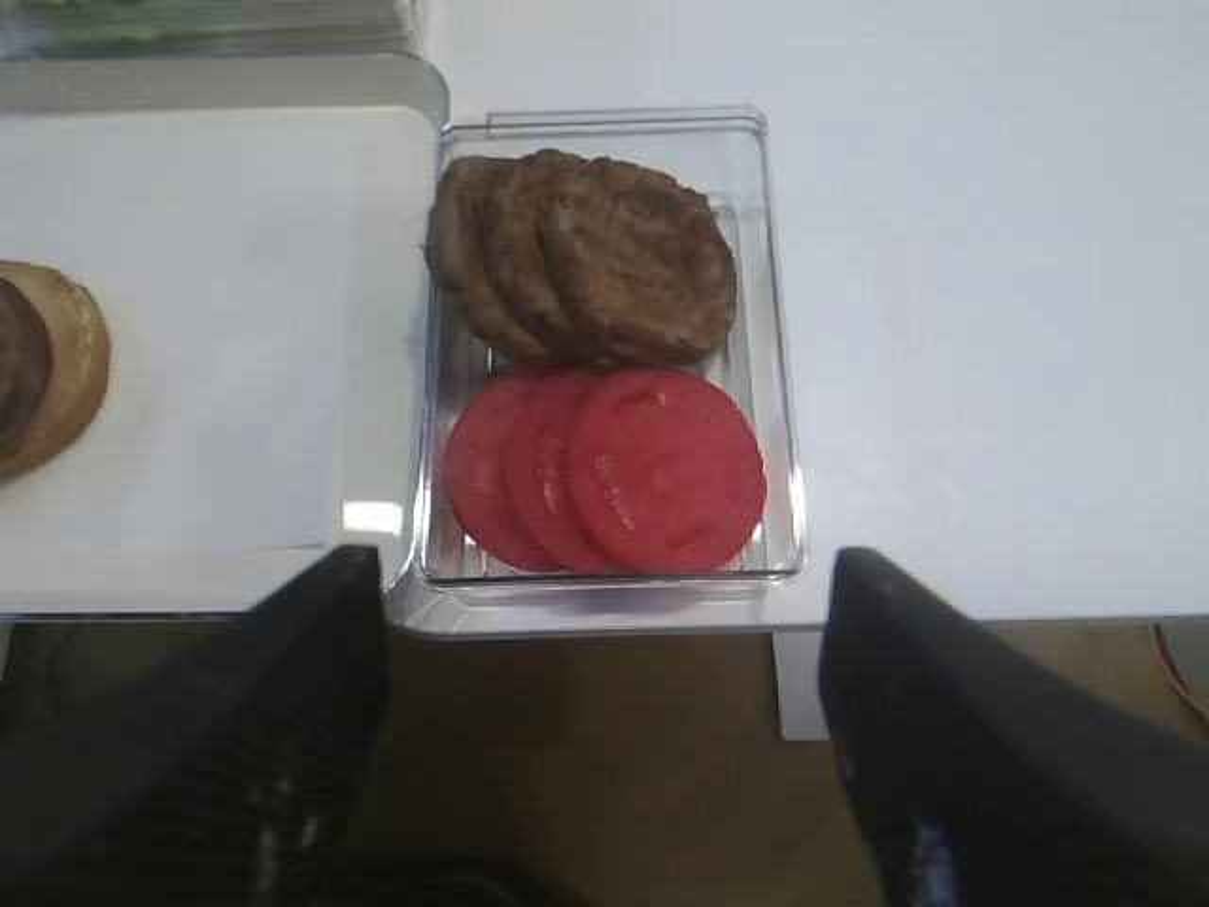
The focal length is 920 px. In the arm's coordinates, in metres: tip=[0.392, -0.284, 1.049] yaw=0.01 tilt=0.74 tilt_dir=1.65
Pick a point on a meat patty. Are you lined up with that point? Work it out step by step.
Meat patty: pixel (639, 263)
Spot straight below the gripper: (651, 757)
Gap right in the image: about 0.002 m
Gap up in the image: about 0.166 m
Image right, in the arm's axes = (cos(yaw), sin(yaw)) = (cos(0.01), sin(0.01)) = (1.000, 0.010)
Image up, in the arm's axes = (-sin(yaw), cos(yaw)) = (-0.010, 1.000)
Move = gap right * image right + gap up * image up = 0.002 * (1.000, 0.010) + 0.166 * (-0.010, 1.000) = (0.000, 0.166) m
Goal = tip + move = (0.392, -0.284) + (0.000, 0.166) = (0.392, -0.118) m
Length of the move = sqrt(0.000^2 + 0.166^2) = 0.166 m
Lined up (within 0.02 m)? 0.166 >= 0.02, so no
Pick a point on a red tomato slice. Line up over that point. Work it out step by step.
Red tomato slice: pixel (665, 467)
Spot straight below the gripper: (651, 757)
Gap right in the image: about 0.011 m
Gap up in the image: about 0.088 m
Image right, in the arm's axes = (cos(yaw), sin(yaw)) = (cos(0.01), sin(0.01)) = (1.000, 0.010)
Image up, in the arm's axes = (-sin(yaw), cos(yaw)) = (-0.010, 1.000)
Move = gap right * image right + gap up * image up = 0.011 * (1.000, 0.010) + 0.088 * (-0.010, 1.000) = (0.010, 0.088) m
Goal = tip + move = (0.392, -0.284) + (0.010, 0.088) = (0.402, -0.196) m
Length of the move = sqrt(0.010^2 + 0.088^2) = 0.089 m
Lined up to begin with (within 0.02 m)? 0.089 >= 0.02, so no
